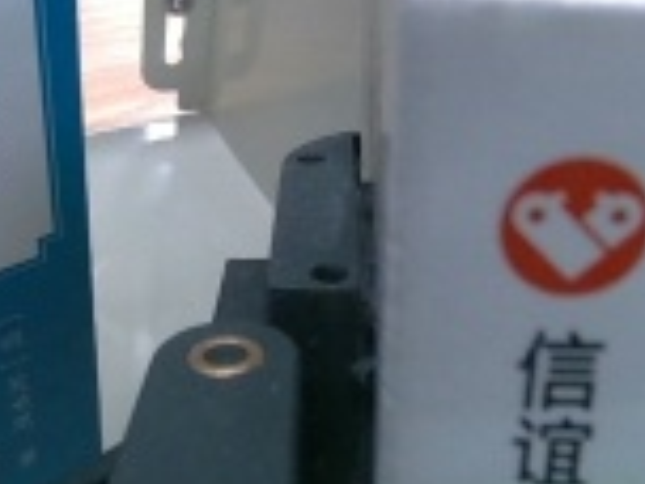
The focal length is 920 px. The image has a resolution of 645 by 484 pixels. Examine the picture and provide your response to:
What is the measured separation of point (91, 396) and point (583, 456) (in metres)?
0.072

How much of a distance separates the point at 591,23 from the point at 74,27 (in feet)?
0.195

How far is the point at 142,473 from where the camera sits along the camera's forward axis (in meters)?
0.063

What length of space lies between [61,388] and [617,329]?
0.091m

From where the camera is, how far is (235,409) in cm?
6.9

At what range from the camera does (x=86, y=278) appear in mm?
116

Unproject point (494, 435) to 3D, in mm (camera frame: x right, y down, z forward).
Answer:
(11, 12, 59)

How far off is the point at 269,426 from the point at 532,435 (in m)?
0.019

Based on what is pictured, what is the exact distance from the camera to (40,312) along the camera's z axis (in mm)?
114

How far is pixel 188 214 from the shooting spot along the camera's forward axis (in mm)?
291

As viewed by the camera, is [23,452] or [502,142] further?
[23,452]

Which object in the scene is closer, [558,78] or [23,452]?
[558,78]

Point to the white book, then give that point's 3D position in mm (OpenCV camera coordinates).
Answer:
(570, 354), at (15, 7, 56)

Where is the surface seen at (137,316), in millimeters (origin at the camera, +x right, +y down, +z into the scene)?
(-51, 20, 259)

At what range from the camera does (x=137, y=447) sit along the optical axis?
0.065 m

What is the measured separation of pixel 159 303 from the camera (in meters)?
0.264

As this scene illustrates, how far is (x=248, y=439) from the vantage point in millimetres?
66

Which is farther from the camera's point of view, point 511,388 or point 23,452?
point 23,452
